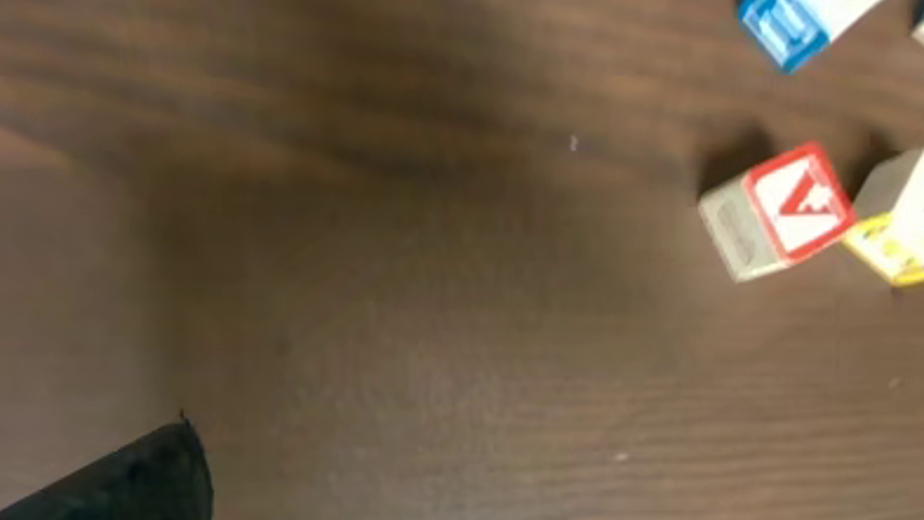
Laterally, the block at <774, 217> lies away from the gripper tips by 5.9 centimeters right.
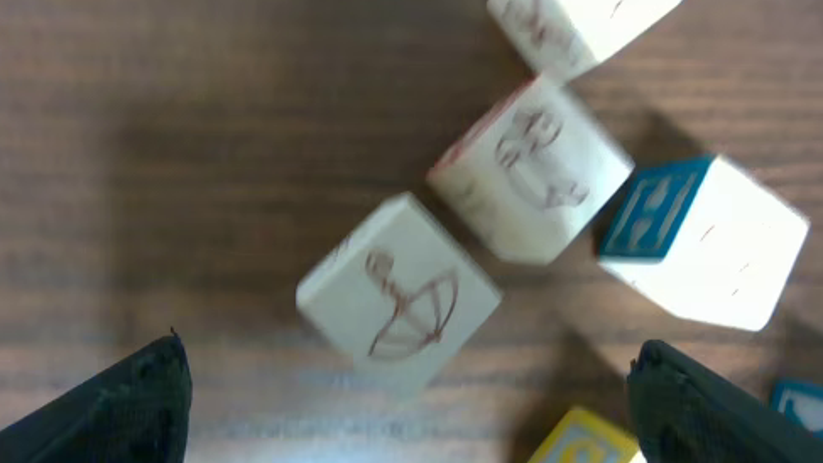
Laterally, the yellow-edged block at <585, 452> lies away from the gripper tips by 4.2 centimeters right.
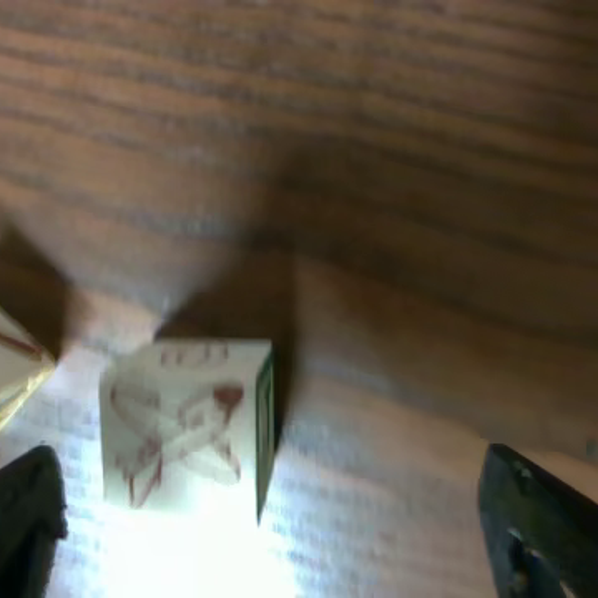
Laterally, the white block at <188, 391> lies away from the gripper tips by 1.4 centimeters left.
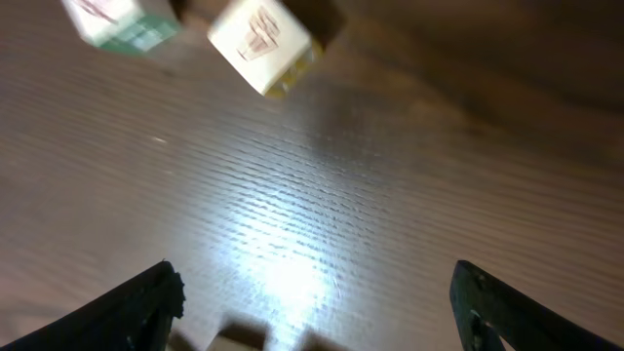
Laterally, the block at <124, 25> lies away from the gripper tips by 8.0 centimeters left.
